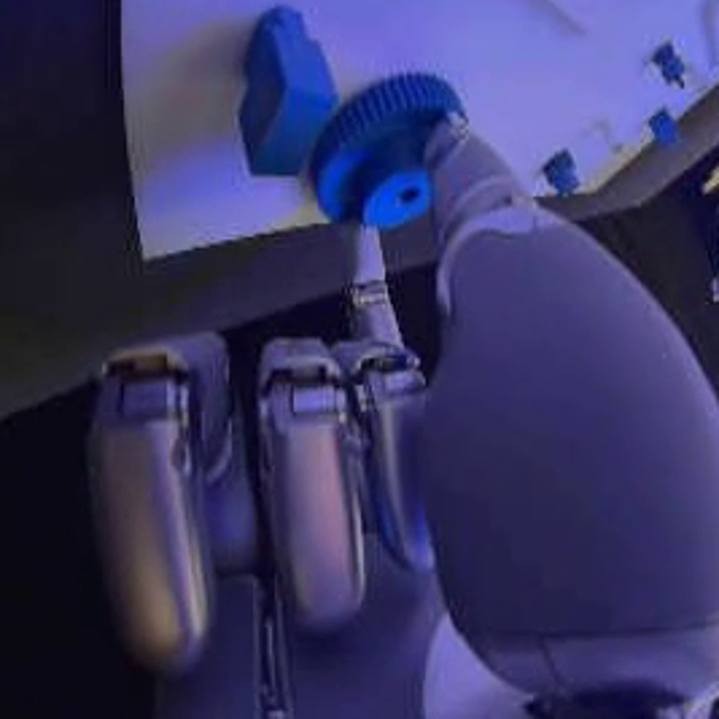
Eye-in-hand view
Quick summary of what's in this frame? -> A robotic hand holds a blue gear beside a pale surface that has another blue block and some small blue pieces on it.
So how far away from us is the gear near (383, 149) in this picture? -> roughly 10.8 cm
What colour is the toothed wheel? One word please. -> Blue
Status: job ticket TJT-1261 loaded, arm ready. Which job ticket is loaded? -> The loaded job ticket is TJT-1261.
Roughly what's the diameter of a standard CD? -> About 12 cm
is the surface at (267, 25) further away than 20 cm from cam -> nope
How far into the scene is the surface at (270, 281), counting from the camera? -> roughly 19.7 cm
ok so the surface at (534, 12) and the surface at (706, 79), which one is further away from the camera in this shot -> the surface at (706, 79)
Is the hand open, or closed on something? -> It's closed, pinching a part between the thumb and a finger.
